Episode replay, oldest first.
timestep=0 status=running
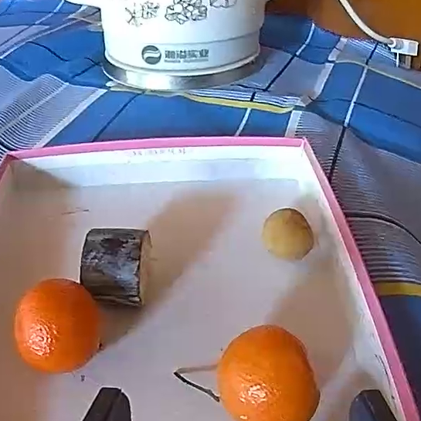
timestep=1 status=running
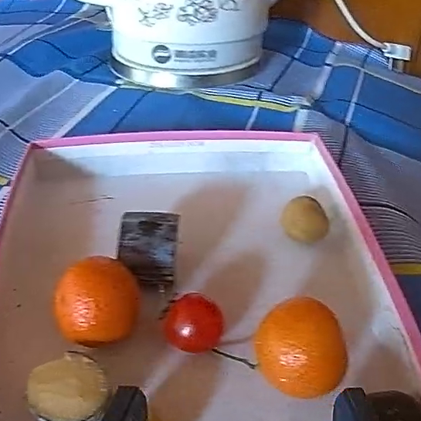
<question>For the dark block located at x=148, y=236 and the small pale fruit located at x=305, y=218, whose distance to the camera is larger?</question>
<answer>The small pale fruit.</answer>
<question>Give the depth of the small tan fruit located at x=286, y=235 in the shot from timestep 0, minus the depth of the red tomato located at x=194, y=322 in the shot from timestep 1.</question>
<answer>1.5 inches.</answer>
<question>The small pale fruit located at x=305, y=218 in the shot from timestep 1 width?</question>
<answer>1.1 inches.</answer>
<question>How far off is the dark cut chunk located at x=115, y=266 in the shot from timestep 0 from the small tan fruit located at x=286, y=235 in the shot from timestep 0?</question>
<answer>3.4 inches.</answer>
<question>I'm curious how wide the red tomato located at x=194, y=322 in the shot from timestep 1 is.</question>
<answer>1.1 inches.</answer>
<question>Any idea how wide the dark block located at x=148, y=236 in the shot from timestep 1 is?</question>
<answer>1.1 inches.</answer>
